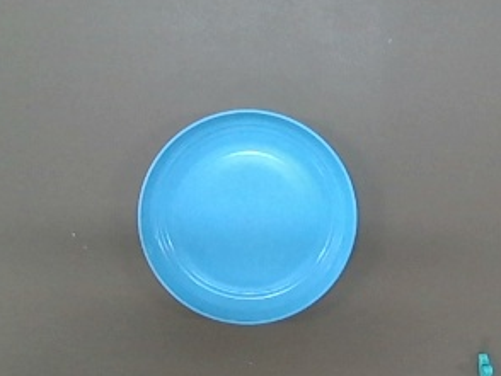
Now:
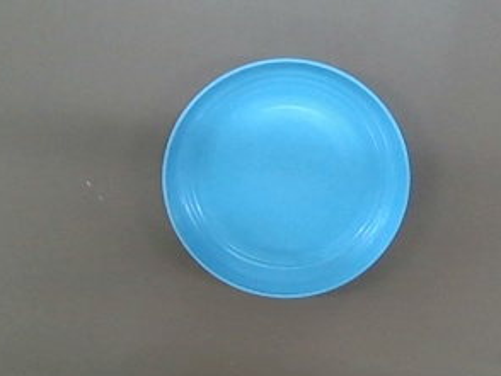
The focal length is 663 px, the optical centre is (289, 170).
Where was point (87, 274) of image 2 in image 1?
[76, 318]
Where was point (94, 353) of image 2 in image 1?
out of view
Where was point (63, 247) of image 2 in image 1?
[54, 294]
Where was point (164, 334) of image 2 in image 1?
[149, 369]
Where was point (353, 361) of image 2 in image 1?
out of view
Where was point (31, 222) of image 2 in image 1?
[23, 273]
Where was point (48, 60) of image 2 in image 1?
[33, 127]
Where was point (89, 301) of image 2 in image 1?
[79, 343]
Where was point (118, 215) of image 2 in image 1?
[101, 260]
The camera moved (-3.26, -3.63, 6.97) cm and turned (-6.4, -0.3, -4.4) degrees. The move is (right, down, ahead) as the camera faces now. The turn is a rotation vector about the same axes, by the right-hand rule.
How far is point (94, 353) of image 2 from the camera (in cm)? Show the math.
In image 1: out of view, so can't triangulate
Depth by eye ≈ 58.4 cm
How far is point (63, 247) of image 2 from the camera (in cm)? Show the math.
In image 1: (54, 294)
Lens distortion: small
Corrected for the turn = (54, 294) rotated by (6.4, 0.3, 4.4) degrees = (55, 201)
Shift in y = 201 - 247 = -46 px
Pixels from centre = 201 - 170 = 31 px
Depth = (focal length × move down - pixels from centre × move ahead) / shift = (663 × (-3.63) - 31 × 6.97) / (-46) = (-2406.69 - 216.07) / (-46) = -2622.76 / (-46) = 57.0 cm
